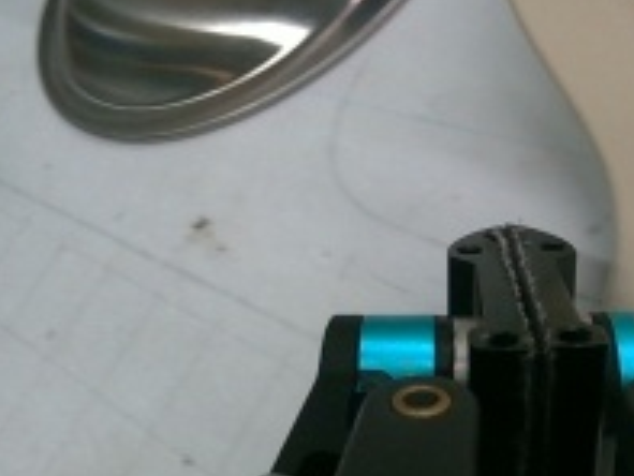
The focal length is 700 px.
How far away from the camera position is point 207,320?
14.9 cm

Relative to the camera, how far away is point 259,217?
15.5 cm

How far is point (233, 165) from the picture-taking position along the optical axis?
0.548 feet

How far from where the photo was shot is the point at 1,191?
0.211m

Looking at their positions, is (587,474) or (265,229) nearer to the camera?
(587,474)

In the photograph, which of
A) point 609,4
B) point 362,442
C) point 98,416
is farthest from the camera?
point 98,416

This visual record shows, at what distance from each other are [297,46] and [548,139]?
7.0 cm

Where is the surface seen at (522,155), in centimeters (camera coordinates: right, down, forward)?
(3.9, -1.5, 12.7)

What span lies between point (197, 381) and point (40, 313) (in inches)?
2.16

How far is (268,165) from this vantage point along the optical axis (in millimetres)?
161

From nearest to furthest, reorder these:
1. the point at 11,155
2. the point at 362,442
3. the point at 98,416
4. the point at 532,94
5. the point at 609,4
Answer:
the point at 362,442 → the point at 609,4 → the point at 532,94 → the point at 98,416 → the point at 11,155

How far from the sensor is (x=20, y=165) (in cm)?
21.2

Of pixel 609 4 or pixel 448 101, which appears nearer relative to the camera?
pixel 609 4

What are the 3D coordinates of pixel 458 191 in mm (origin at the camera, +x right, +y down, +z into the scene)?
(27, -9, 131)

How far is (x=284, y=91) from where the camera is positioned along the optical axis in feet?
0.551

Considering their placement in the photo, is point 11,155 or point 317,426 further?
point 11,155

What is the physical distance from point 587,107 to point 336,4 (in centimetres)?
8.8

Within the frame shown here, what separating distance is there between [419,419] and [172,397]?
0.297ft

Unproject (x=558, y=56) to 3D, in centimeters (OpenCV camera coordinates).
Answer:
(3.5, -2.6, 9.7)

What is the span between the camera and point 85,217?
0.611ft

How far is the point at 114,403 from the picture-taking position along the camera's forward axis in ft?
0.498

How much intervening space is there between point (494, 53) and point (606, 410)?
92 millimetres
